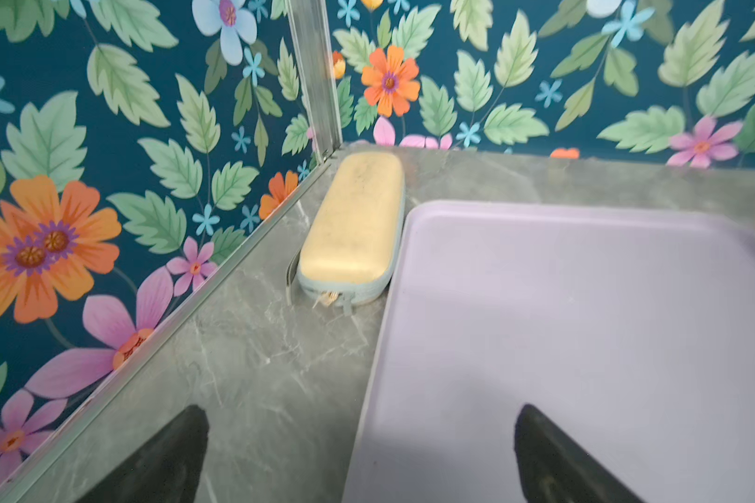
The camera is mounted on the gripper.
Query: how far from the tray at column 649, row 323 are the gripper tips right now
Report lengths in inches. A rough figure will do.
Result: 8
